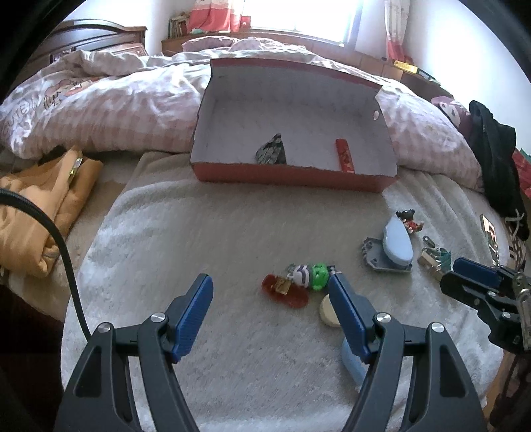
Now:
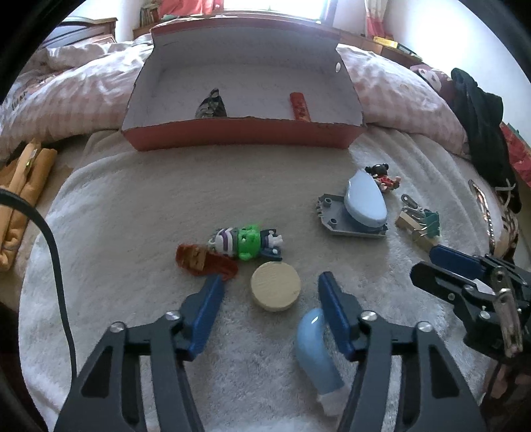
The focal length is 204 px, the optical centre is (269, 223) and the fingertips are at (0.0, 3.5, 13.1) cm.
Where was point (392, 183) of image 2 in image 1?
[417, 226]
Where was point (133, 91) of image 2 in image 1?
[197, 122]
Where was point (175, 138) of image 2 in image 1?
[240, 176]
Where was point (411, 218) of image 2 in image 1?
[429, 256]
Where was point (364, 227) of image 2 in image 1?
[397, 265]
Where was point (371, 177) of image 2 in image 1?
[401, 222]
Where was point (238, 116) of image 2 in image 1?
[301, 165]
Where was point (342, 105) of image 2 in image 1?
[377, 151]
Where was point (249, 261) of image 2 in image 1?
[319, 291]
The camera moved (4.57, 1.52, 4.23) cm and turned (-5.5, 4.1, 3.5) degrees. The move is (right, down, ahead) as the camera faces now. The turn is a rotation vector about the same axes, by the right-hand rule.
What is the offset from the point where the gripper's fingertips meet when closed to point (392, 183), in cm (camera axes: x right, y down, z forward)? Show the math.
In image 1: (417, 226)
Lens distortion: too large to triangulate
Depth ~ 19.1 cm
Right of the camera ~ 13.4 cm
Down from the camera ~ -4.3 cm
Offset = (right, down, depth) - fingertips = (13.4, -4.3, 19.1) - (0.0, 3.5, 13.1) = (13.4, -7.8, 6.0) cm
Between the fingers? no
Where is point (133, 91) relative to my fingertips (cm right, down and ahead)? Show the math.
In image 1: (197, 122)
Lens distortion: too large to triangulate
Depth ~ 16.3 cm
Right of the camera ~ -16.2 cm
Down from the camera ~ -15.7 cm
Offset = (right, down, depth) - fingertips = (-16.2, -15.7, 16.3) - (0.0, 3.5, 13.1) = (-16.2, -19.2, 3.2) cm
Between the fingers? no
